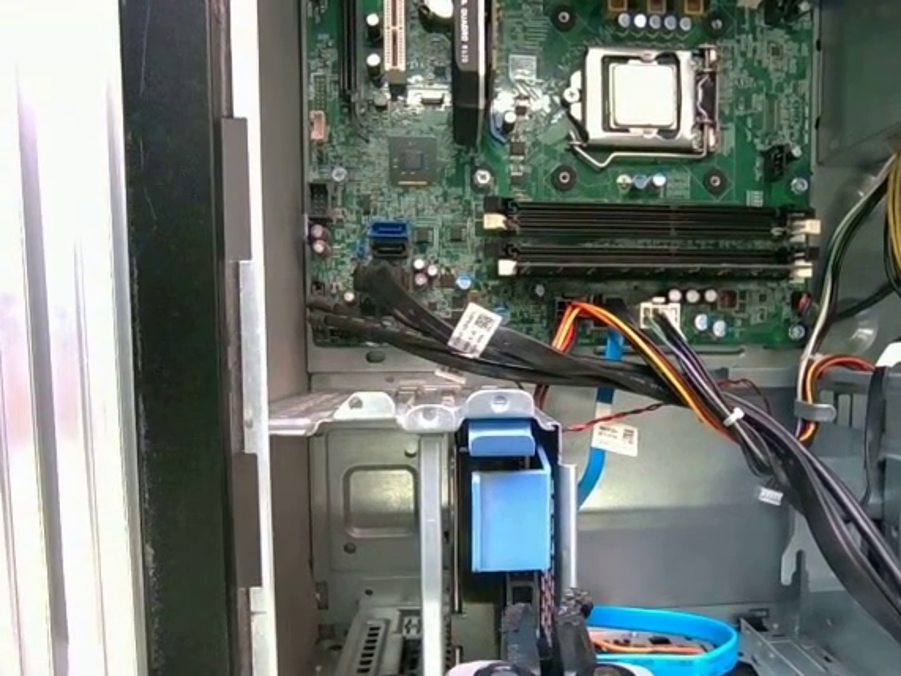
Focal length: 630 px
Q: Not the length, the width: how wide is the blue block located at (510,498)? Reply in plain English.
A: That'd be about 2.0 cm.
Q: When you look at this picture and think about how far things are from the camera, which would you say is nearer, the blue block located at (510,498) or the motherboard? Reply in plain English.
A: The blue block is nearer.
